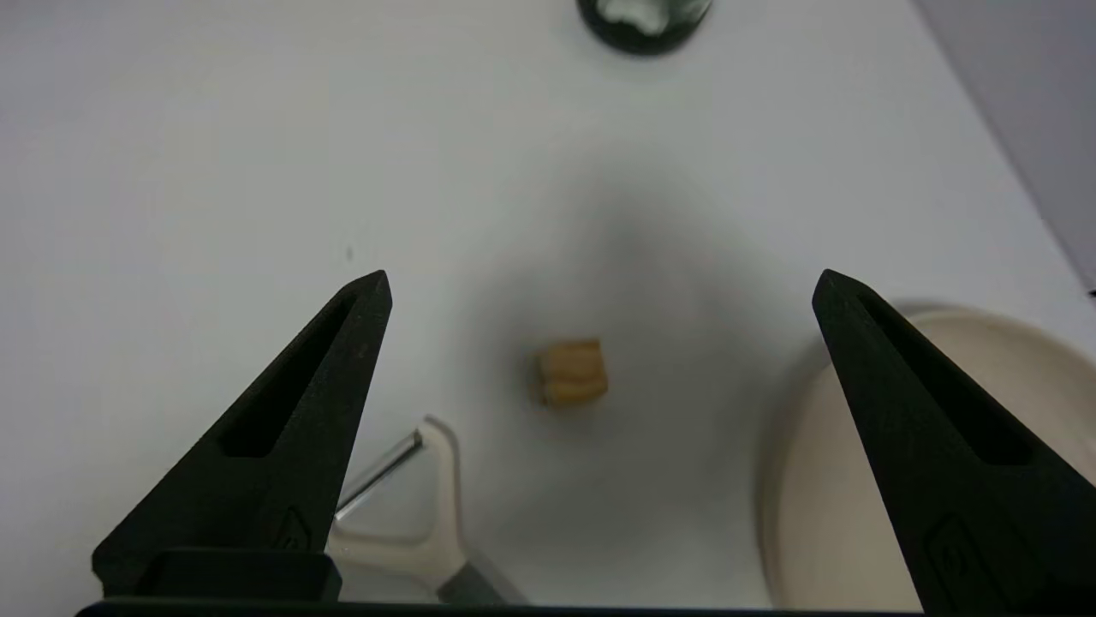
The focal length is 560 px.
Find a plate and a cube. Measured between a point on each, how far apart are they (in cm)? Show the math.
Plate: pixel (843, 481), depth ≈ 28.3 cm
Cube: pixel (571, 373), depth ≈ 25.6 cm
Difference across the image ≈ 15.2 cm
Depth difference = 28.3 − 25.6 = 2.7 cm
Total distance = √(difference across the image² + depth difference²) = √(15.2² + 2.7²) = 15.4 cm
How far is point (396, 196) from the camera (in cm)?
28.7
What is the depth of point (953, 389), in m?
0.090
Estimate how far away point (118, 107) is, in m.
0.265
